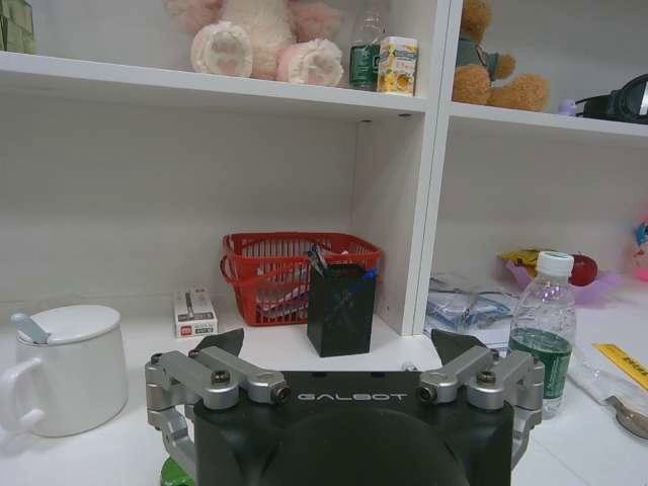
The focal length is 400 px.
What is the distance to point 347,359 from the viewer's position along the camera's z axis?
0.53 meters

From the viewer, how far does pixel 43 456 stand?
337 mm

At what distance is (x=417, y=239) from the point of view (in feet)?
1.89

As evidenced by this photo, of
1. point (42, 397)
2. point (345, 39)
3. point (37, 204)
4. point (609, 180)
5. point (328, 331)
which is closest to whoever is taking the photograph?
point (42, 397)

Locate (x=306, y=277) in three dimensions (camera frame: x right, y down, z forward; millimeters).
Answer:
(-20, 48, 601)

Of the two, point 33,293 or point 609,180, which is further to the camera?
point 609,180

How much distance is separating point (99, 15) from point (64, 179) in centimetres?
25.8

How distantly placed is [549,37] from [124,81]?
0.85 metres

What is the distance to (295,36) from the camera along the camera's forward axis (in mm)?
581

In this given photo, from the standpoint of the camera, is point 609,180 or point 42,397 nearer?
point 42,397

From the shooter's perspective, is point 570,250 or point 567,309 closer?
point 567,309

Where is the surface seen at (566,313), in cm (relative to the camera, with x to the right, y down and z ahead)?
(24.9, 6.8, 39.8)

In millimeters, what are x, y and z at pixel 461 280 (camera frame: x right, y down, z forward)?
(299, 73, 839)

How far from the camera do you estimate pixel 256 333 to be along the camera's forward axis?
1.938 feet

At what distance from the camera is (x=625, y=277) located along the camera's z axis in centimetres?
101.7

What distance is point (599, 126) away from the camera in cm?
63.0

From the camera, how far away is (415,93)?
55.7cm

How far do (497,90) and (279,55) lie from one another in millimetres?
366

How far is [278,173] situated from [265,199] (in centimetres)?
5.4

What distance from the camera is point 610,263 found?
3.434ft

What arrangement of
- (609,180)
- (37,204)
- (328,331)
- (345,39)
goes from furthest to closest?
(609,180) > (345,39) > (37,204) > (328,331)

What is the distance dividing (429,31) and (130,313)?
60.7cm

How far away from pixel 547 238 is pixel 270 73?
781 mm
